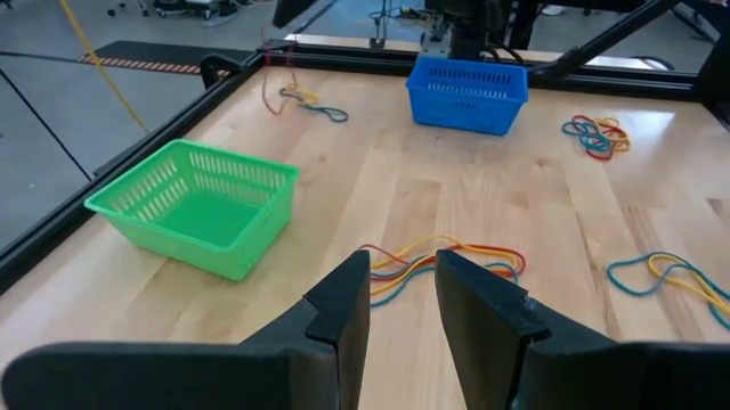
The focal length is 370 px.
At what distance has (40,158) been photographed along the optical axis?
2097mm

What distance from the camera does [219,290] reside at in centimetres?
31.1

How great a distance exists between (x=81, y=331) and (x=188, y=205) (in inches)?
5.87

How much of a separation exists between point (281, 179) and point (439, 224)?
16.2cm

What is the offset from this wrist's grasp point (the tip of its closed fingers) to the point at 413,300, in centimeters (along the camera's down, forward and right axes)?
(5.6, 19.4, 2.7)

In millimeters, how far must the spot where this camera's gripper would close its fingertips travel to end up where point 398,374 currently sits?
178

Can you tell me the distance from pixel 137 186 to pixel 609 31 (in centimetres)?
65.3

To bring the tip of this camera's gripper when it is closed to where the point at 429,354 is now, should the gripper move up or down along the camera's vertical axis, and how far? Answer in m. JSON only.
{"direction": "down", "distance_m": 0.087}

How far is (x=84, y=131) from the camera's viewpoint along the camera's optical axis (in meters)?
2.340

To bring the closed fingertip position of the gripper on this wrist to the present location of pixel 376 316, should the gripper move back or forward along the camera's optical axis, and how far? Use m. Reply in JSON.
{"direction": "forward", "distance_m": 0.184}

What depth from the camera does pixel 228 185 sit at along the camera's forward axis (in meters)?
0.385

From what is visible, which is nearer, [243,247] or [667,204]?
[243,247]

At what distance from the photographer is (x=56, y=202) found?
5.907ft

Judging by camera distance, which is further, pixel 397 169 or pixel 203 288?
pixel 397 169

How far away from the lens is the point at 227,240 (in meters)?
0.352

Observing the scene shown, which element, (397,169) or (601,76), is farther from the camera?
(601,76)

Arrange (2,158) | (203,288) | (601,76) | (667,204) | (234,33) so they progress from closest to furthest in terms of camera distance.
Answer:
(203,288)
(667,204)
(601,76)
(2,158)
(234,33)

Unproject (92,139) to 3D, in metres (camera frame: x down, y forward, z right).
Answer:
(-0.432, 2.267, -1.706)

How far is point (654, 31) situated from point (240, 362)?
191.88 inches

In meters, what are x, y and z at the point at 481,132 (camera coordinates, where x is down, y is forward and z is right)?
(-0.103, 0.499, 0.154)

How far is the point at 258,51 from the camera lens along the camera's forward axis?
685 mm

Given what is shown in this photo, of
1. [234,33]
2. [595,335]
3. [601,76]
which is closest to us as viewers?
[595,335]

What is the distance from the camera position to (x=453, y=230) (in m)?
0.362

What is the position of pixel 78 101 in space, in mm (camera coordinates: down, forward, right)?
(-777, 2646, -2100)

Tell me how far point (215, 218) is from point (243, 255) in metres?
0.100

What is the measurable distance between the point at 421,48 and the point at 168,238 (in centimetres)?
56.2

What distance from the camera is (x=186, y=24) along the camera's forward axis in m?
3.926
